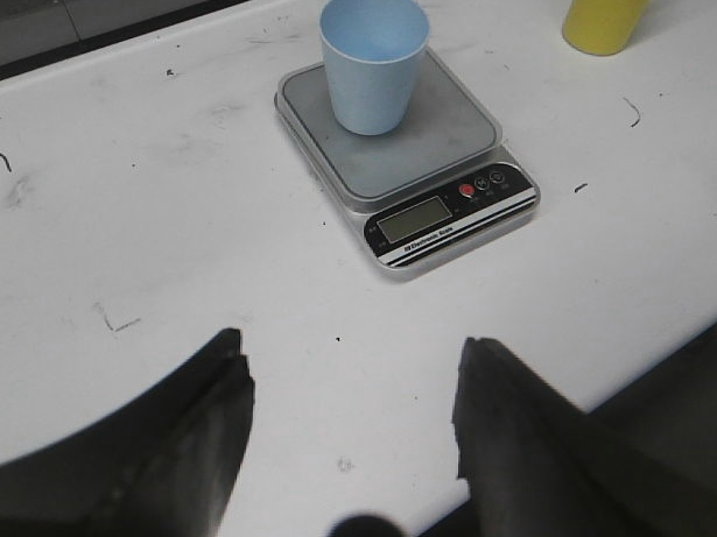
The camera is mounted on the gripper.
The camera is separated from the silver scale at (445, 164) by 43.2 centimetres.
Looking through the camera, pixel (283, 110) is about 46.3 centimetres away.
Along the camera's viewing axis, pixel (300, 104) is 45.4 centimetres out.
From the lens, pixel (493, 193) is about 43.8 centimetres away.
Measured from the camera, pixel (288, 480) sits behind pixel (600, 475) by 27.8 centimetres.
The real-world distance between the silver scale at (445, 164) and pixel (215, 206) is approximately 18.2 centimetres.
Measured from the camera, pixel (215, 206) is 44.8 centimetres away.
